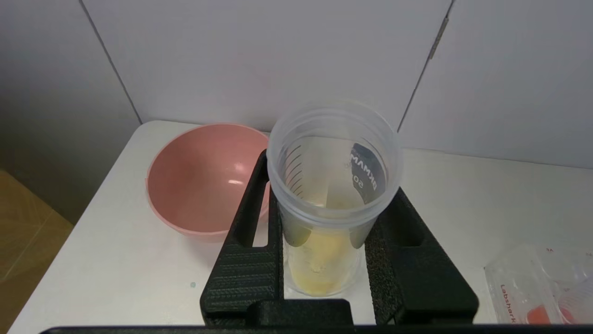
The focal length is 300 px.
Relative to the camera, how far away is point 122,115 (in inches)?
18.95

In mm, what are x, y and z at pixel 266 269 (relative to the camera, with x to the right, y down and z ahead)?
(-6, 25, 72)

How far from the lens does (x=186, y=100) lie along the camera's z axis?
0.439m

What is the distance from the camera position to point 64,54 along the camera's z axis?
1.293ft

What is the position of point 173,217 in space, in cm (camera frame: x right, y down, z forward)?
(-13.6, 6.0, 33.9)

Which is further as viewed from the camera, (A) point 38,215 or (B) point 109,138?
(A) point 38,215

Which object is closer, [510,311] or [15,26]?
[510,311]

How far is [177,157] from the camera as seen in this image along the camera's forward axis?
1.183ft

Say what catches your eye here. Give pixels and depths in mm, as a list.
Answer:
- pink bowl (204, 179): 392 mm

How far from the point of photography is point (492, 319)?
31.8 cm

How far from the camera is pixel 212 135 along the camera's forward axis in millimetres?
377

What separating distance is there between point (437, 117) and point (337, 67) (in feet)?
0.521

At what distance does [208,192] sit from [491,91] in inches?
14.84

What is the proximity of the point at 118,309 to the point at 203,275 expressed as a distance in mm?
91

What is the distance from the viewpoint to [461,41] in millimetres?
320

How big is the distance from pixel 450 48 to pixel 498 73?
7.1 cm

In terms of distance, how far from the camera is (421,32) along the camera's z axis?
317 mm

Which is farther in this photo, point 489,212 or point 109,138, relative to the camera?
point 109,138
